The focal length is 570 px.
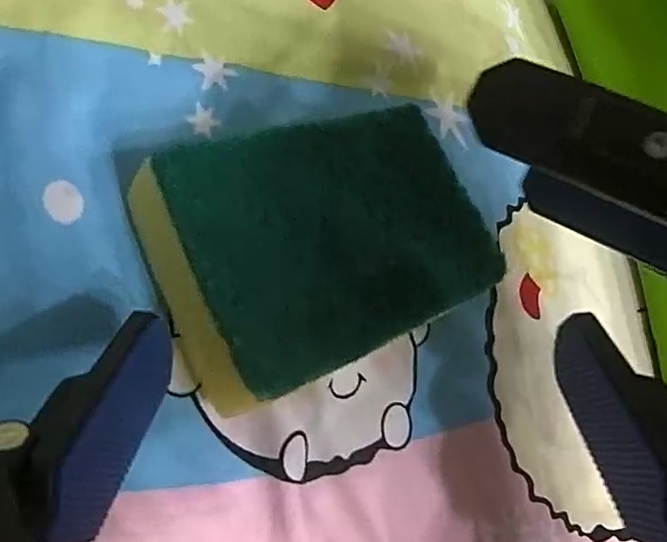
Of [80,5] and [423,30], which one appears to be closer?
[80,5]

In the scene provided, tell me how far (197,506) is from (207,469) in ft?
0.033

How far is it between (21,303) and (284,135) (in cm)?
7.9

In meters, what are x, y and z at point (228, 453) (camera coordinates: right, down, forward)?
(-0.027, 0.047, 0.139)

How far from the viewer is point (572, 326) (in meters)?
0.107

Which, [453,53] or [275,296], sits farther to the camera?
[453,53]

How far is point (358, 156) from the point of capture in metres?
0.151

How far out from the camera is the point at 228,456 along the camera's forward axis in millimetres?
138

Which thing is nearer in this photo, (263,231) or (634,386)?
(634,386)

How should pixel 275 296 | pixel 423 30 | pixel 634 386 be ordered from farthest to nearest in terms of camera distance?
pixel 423 30 > pixel 275 296 > pixel 634 386

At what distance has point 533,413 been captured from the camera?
0.195 meters

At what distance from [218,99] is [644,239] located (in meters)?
0.134

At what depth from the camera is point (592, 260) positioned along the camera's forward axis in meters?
0.243

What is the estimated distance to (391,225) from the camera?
15.0 centimetres

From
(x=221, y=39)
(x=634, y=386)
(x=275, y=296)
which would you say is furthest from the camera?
(x=221, y=39)

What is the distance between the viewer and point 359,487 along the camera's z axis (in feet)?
0.501

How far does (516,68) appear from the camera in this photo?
0.323 ft

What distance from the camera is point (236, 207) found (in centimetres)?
12.8

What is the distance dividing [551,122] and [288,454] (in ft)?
0.342

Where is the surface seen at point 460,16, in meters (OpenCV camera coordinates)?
(0.059, -0.118, 0.243)

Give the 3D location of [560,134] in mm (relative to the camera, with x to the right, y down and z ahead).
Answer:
(40, -23, 92)

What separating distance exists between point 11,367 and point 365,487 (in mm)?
98

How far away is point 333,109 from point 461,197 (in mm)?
57
